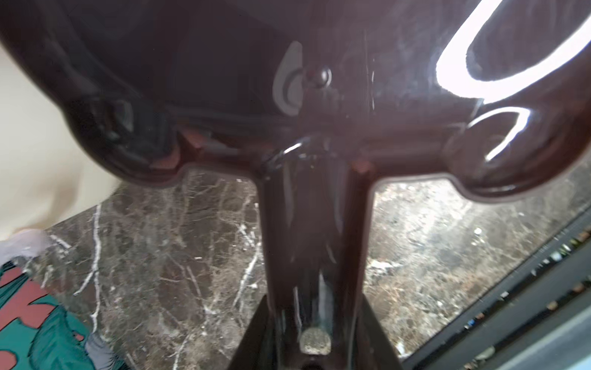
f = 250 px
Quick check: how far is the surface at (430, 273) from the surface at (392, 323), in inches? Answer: 2.8 inches
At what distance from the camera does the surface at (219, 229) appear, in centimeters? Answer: 31.2 centimeters
